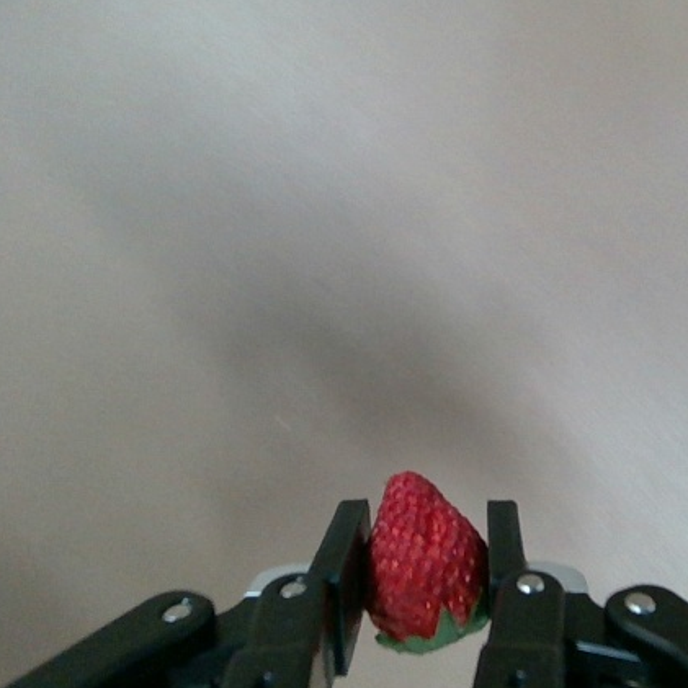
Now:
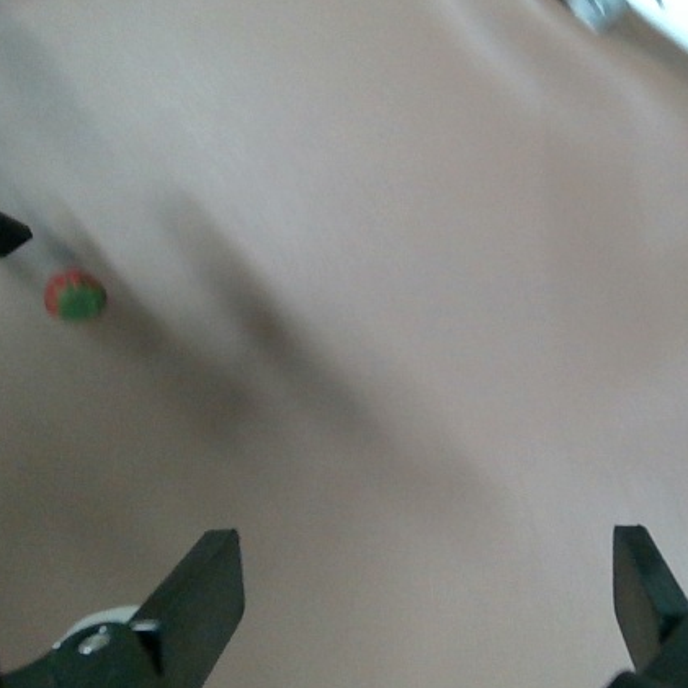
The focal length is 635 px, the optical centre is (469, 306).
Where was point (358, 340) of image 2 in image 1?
[206, 87]
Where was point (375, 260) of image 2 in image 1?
out of view
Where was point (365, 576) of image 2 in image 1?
[190, 423]
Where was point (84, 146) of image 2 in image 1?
out of view
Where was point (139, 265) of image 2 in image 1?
out of view
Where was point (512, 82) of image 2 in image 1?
out of view
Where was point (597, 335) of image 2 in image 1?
[564, 87]
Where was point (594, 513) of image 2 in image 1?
[537, 354]
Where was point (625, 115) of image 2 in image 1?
out of view
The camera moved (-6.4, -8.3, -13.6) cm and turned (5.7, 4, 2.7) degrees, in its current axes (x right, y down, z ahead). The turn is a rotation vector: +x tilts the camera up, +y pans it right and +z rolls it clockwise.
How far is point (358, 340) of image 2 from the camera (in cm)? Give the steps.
Match in image 1: (206, 87)
Lens distortion: small
With the camera's turn undone = (206, 87) rotated by (-5.7, -4, -2.7) degrees = (152, 163)
Disparity in x = 152 - 358 = -206 px
Pixels from centre = 152 - 469 = -317 px
Depth = (focal length × move right - pixels from centre × move ahead) / disparity = (635 × (-6.4) - (-317) × (-13.6)) / (-206) = (-4064 - 4311.2) / (-206) = -8375.2 / (-206) = 40.7 cm
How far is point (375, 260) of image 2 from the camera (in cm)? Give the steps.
Match in image 1: out of view, so can't triangulate
Depth by eye ≈ 41.4 cm
